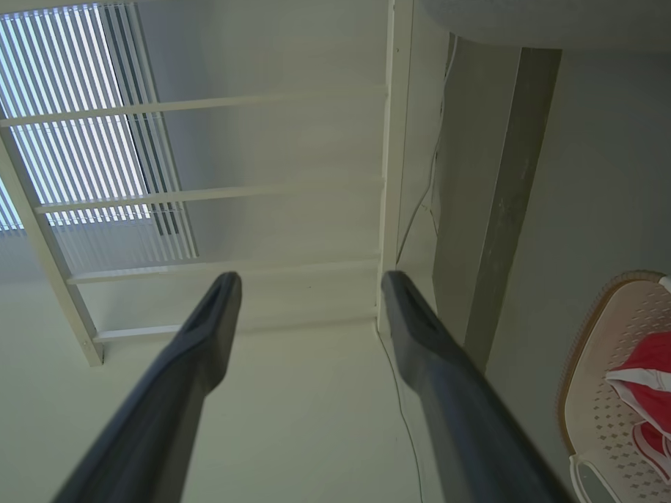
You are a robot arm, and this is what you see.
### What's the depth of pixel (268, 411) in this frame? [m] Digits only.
0.962

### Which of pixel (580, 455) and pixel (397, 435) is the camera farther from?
pixel (397, 435)

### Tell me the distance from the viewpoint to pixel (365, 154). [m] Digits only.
0.891

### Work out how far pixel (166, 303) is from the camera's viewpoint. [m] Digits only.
0.980

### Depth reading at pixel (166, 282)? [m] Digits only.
0.993

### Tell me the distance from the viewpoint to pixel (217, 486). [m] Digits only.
0.892

